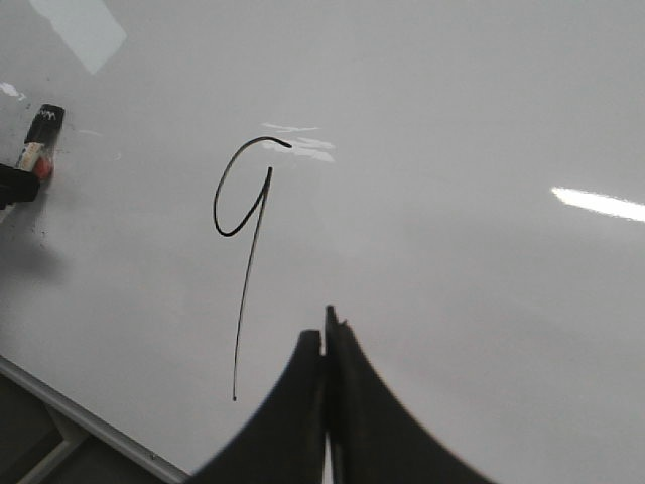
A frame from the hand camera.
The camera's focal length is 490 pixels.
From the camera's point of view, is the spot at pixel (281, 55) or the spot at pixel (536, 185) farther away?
the spot at pixel (281, 55)
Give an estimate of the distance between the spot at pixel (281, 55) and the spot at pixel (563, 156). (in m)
Roughly 0.226 metres.
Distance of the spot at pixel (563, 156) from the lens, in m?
Close to 0.306 metres.
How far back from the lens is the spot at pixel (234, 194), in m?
0.426 metres, roughly.
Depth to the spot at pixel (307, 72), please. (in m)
Approximately 0.392 metres.
